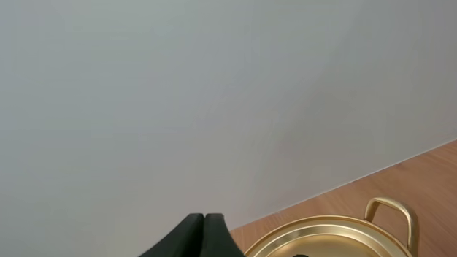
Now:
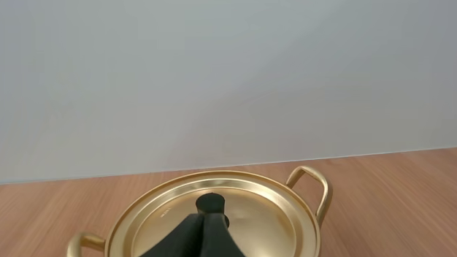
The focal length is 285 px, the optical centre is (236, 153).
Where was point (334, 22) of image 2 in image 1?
[356, 37]
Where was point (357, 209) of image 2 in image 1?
[453, 214]
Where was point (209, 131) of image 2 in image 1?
[271, 177]
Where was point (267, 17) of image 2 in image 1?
[289, 60]
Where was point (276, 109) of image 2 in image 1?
[327, 135]
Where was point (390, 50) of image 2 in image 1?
[425, 37]
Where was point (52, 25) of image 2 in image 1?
[115, 139]
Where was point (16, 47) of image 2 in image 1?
[95, 167]
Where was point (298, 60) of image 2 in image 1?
[333, 84]
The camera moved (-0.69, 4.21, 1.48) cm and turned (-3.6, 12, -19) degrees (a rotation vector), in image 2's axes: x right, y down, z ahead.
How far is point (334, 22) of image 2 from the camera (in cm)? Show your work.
Same point in image 1: (356, 37)
Lens distortion: small
With the camera's turn undone = (356, 37) rotated by (3.6, -12, 19) degrees = (325, 59)
Parallax in y = 59 - 22 = 37 px
Pixels from centre = 59 - 153 = -94 px
Depth = (focal length * move down - pixels from centre * move ahead) / parallax = (285 * 4.21 - (-94) * 1.48) / 37 = (1199.85 - (-139.12)) / 37 = 1338.97 / 37 = 36.2 cm
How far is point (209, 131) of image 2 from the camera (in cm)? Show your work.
Same point in image 1: (271, 177)
Lens distortion: small
With the camera's turn undone = (271, 177) rotated by (3.6, -12, 19) degrees = (205, 159)
Parallax in y = 159 - 131 = 28 px
Pixels from centre = 159 - 153 = 6 px
Depth = (focal length * move down - pixels from centre * move ahead) / parallax = (285 * 4.21 - 6 * 1.48) / 28 = (1199.85 - 8.88) / 28 = 1190.97 / 28 = 42.5 cm
